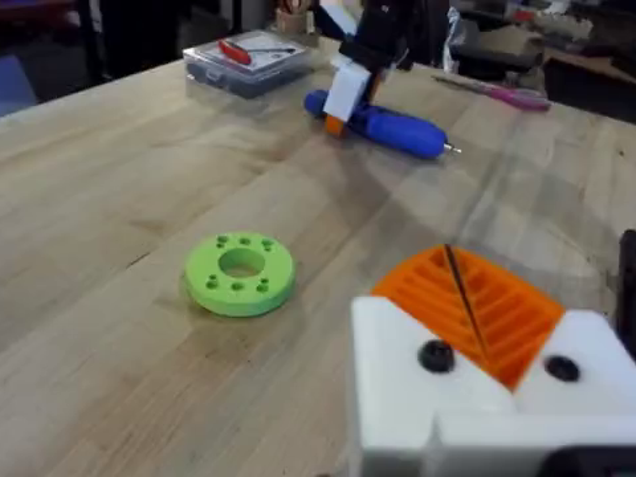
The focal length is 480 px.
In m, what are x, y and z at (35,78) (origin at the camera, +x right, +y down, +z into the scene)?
(-1.587, -0.896, 2.756)

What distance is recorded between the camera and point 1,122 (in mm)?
583

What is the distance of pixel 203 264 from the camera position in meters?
0.39

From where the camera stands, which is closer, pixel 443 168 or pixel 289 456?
pixel 289 456

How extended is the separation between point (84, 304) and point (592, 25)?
2032 millimetres

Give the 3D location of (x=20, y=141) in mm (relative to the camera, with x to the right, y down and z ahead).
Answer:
(-336, -110, 554)

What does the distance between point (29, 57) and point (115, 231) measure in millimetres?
3182

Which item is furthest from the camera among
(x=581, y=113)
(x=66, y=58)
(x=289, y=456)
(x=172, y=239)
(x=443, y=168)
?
(x=66, y=58)

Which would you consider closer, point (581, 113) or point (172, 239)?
point (172, 239)

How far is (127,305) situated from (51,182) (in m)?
0.20

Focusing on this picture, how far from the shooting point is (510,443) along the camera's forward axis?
0.267 ft

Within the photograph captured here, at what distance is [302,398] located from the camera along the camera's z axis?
0.33 metres

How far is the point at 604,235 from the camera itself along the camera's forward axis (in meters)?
0.54

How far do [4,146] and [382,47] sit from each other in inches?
17.40

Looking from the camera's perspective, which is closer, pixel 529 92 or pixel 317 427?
pixel 317 427

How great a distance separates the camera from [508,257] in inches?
18.93

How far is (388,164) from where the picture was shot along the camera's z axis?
609 mm

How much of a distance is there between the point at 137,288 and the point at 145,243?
0.194 feet

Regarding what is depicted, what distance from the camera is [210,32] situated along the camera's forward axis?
7.838ft

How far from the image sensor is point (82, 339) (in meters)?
0.35

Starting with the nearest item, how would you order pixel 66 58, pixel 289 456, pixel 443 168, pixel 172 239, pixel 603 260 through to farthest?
pixel 289 456, pixel 172 239, pixel 603 260, pixel 443 168, pixel 66 58

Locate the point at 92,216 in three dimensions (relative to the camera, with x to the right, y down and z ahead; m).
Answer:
(-0.212, -0.020, 0.459)

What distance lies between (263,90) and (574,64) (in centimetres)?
147.8
